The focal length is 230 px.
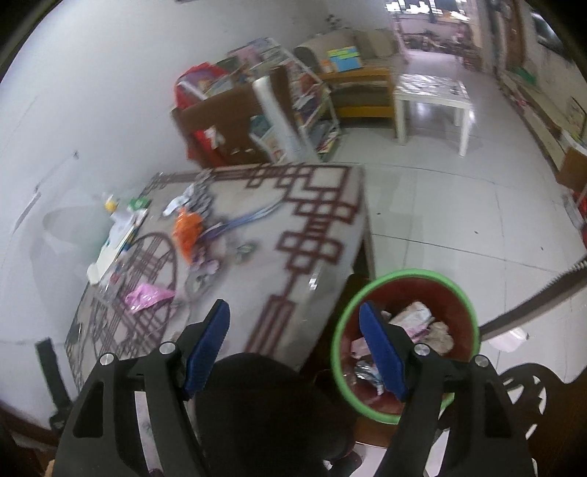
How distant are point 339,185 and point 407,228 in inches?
35.50

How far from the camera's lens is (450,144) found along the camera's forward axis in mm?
1311

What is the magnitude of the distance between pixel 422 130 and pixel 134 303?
6.953ft

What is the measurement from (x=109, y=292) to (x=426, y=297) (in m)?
0.741

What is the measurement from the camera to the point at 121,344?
383 millimetres

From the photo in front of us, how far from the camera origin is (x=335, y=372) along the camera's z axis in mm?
294

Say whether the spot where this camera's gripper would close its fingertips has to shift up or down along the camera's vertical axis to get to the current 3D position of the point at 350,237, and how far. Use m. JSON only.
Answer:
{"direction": "up", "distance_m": 0.052}

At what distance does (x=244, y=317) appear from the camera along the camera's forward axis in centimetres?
31.6

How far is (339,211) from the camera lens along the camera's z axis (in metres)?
0.357

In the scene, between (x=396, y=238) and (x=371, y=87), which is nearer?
(x=396, y=238)

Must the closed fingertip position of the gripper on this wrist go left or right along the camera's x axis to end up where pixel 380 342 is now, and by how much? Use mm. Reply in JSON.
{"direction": "right", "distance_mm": 36}

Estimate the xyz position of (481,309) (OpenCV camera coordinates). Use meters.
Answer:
(0.876, 0.286, 0.748)

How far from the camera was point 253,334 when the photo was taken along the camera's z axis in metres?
0.296

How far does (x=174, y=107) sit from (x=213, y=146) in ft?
1.018

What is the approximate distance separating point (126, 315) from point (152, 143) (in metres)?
0.783

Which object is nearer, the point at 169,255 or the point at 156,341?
the point at 156,341

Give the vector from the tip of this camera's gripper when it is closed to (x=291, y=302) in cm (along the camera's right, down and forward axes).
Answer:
(-0.3, 3.8, 17.4)

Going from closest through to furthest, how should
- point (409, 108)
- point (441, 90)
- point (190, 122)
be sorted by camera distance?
point (190, 122), point (441, 90), point (409, 108)

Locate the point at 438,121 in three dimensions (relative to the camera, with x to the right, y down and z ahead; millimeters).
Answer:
(1313, -1139, 1488)

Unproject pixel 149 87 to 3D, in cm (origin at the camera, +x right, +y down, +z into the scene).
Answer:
(-66.4, -73.8, 67.9)

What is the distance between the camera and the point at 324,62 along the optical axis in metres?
1.248

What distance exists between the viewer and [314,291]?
1.000 ft

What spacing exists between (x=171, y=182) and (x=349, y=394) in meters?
0.802

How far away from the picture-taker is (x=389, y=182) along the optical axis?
51.88 inches

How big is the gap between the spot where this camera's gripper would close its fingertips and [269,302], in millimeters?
194

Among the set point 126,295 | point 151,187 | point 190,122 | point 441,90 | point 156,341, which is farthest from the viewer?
point 441,90

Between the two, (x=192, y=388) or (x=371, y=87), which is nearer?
(x=192, y=388)
